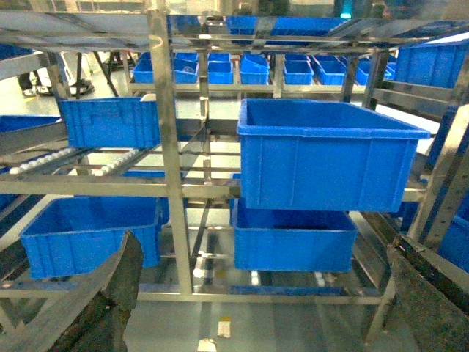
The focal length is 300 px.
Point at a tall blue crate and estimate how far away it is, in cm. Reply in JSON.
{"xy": [111, 122], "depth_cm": 99.9}
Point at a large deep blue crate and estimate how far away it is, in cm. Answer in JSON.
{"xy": [315, 155], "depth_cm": 56.4}
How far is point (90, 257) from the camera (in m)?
0.997
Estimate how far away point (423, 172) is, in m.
0.773
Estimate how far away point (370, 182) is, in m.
0.589
